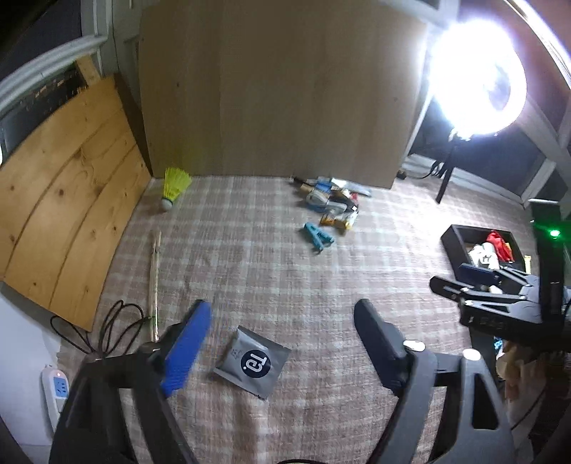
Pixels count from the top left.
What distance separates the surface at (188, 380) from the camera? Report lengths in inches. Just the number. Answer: 8.5
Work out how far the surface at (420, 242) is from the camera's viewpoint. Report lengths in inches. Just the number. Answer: 14.3
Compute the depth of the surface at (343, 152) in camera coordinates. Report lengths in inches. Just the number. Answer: 15.1
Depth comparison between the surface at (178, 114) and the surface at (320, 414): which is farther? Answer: surface at (178, 114)
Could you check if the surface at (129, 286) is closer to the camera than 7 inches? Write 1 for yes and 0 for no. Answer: 0
